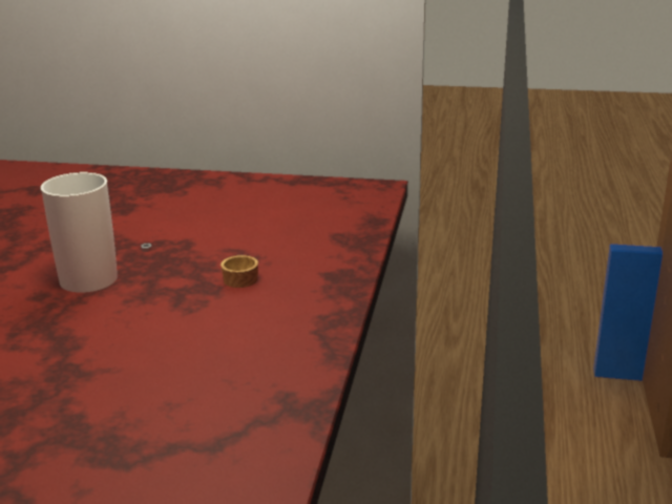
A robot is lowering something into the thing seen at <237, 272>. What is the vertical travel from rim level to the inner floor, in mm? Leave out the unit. 21
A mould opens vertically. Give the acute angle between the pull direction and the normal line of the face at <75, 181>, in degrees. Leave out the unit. 90
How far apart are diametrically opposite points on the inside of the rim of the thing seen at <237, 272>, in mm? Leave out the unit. 40
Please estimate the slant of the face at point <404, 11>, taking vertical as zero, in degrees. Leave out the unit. 0
